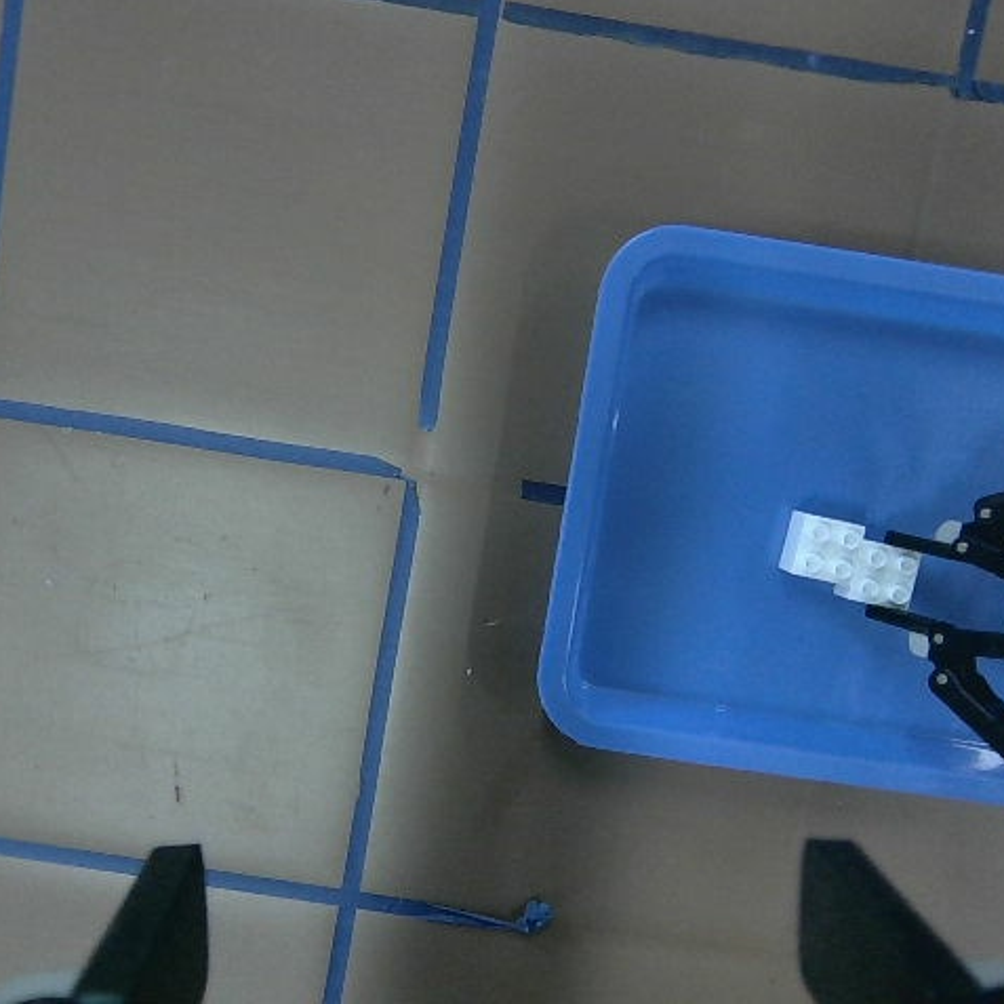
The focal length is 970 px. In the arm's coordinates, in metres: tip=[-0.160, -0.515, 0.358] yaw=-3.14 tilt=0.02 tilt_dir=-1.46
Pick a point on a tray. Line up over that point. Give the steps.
Tray: pixel (596, 689)
Spot straight below the gripper: (458, 549)
Offset right in the picture ≈ 0.074 m
Offset up in the picture ≈ -0.076 m
Picture right, in the arm's axes = (cos(yaw), sin(yaw)) = (cos(-3.14), sin(-3.14)) = (-1.000, -0.002)
Picture up, in the arm's axes = (-sin(yaw), cos(yaw)) = (0.002, -1.000)
Move = offset right · picture right + offset up · picture up = 0.074 · (-1.000, -0.002) + (-0.076) · (0.002, -1.000) = (-0.074, 0.076) m
New position = tip + move = (-0.160, -0.515) + (-0.074, 0.076) = (-0.234, -0.439) m
Length of the move = √((-0.074)² + 0.076²) = 0.106 m
Lined up already (within 0.02 m)? 0.106 ≥ 0.02, so no
